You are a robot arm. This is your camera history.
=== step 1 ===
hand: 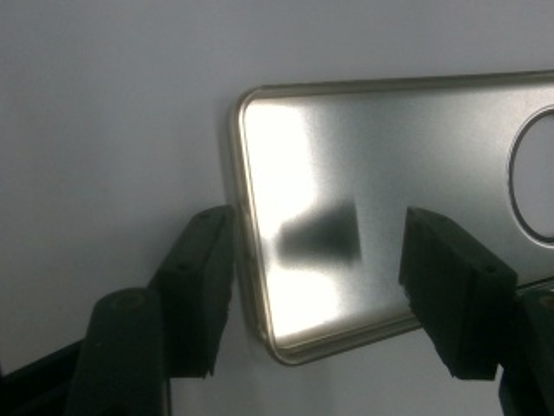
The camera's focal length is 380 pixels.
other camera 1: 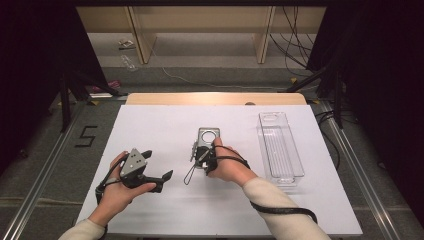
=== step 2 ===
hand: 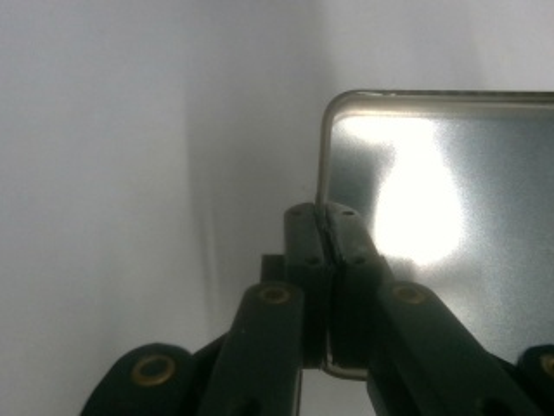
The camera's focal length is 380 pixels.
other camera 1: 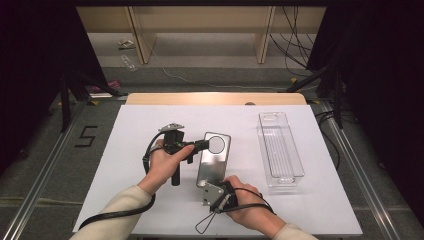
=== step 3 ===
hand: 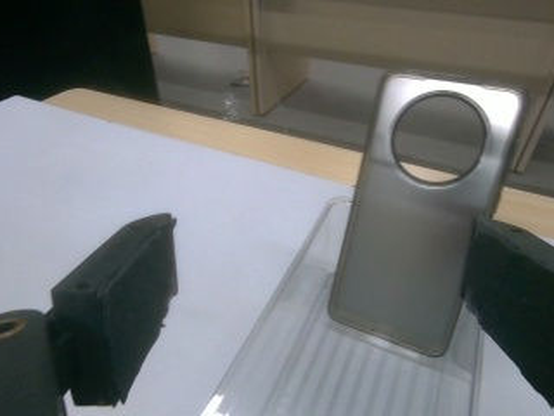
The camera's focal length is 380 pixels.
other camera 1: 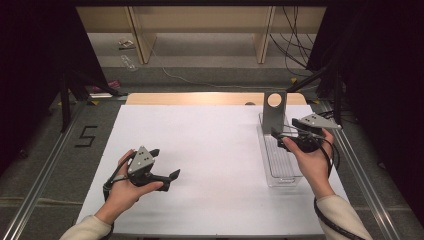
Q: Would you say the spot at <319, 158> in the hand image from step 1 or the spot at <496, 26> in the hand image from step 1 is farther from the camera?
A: spot at <496, 26> in the hand image from step 1
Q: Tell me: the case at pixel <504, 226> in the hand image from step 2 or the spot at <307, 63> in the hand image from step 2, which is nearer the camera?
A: case at pixel <504, 226> in the hand image from step 2
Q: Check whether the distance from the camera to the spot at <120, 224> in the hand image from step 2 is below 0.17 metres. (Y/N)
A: Y
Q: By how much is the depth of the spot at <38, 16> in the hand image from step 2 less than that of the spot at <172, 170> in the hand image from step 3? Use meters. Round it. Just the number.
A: 0.28
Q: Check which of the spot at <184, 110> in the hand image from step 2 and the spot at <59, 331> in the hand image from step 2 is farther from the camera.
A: spot at <184, 110> in the hand image from step 2
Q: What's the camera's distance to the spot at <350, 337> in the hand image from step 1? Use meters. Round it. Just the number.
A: 0.12
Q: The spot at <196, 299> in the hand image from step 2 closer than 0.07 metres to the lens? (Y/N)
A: N
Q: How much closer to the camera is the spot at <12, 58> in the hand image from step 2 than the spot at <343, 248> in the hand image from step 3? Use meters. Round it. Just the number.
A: 0.12
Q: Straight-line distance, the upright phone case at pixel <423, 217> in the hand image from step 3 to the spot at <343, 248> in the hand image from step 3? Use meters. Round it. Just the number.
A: 0.05
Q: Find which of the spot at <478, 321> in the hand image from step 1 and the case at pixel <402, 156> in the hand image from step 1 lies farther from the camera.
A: case at pixel <402, 156> in the hand image from step 1
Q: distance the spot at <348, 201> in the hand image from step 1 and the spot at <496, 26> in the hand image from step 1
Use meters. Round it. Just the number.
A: 0.09
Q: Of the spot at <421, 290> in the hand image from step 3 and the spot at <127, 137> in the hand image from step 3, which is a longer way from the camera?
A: spot at <127, 137> in the hand image from step 3
